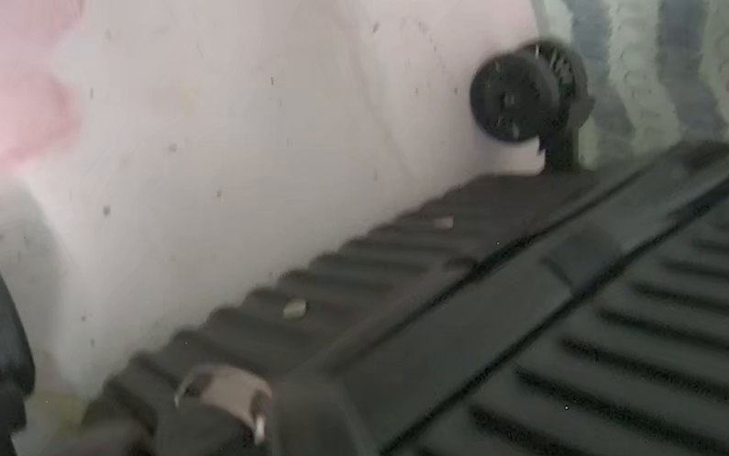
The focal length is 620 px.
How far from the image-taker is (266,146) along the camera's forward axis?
0.968 ft

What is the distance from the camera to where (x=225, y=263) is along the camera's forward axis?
0.281 metres

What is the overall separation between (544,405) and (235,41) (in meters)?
0.198

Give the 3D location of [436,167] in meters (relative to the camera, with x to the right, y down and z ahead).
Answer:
(0.039, -0.033, 0.383)

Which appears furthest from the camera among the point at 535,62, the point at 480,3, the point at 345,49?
the point at 480,3

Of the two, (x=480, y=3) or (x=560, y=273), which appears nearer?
(x=560, y=273)

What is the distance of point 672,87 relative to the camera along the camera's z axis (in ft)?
1.512

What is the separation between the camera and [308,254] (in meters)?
0.317

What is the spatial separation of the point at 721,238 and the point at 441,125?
0.177 meters

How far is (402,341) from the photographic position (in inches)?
7.27

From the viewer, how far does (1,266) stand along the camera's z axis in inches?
8.29

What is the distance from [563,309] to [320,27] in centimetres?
18.3

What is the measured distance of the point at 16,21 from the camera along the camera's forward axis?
21.1 cm

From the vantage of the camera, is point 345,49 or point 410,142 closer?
point 345,49

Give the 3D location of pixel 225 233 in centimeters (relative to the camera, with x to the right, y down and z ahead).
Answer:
(-6.6, 0.2, 28.1)

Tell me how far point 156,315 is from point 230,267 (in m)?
0.042

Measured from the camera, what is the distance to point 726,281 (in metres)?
0.205

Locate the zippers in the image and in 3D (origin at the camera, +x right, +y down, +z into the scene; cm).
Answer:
(589, 254), at (7.2, 0.9, 22.3)
